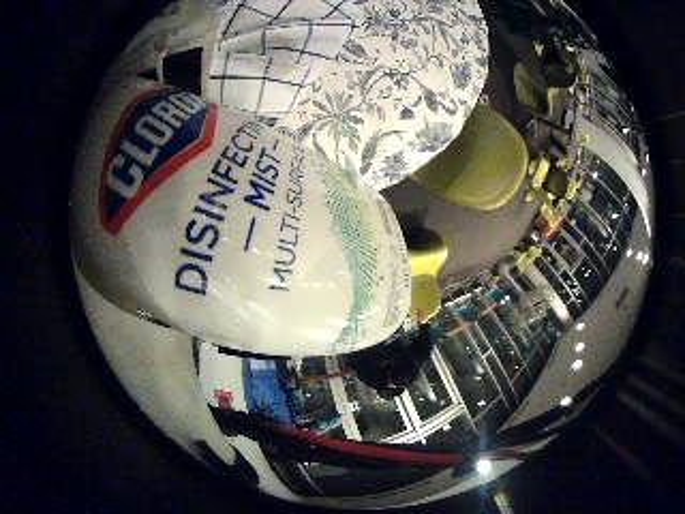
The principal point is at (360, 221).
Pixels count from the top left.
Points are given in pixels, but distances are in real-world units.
As the crow flies, the spot at pixel (397, 191) to the spot at pixel (418, 309) is 1.37 m.
Between the spot at pixel (442, 260) and the spot at pixel (506, 266), the one closer to the camera is the spot at pixel (442, 260).
Along the camera's viewing axis, the spot at pixel (397, 191) is 1.37 m out.
When the spot at pixel (418, 309) and the spot at pixel (457, 262) are compared by camera distance, the farther is the spot at pixel (457, 262).
In the real scene, the spot at pixel (457, 262) and the spot at pixel (442, 260) are separated by 1.20 m, point to point.
From the spot at pixel (506, 266) to the spot at pixel (474, 333) it is 1.85 m.
From the look of it, the spot at pixel (474, 333) is 2.67 m from the camera.
